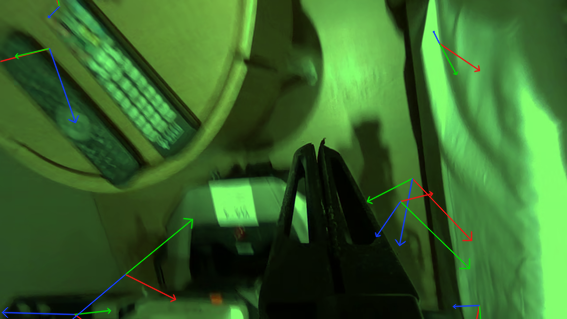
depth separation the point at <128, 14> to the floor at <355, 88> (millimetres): 503
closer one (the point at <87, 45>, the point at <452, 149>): point at <87, 45>
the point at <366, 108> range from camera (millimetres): 797
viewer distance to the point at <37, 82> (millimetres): 305
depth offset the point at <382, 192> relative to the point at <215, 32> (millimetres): 585
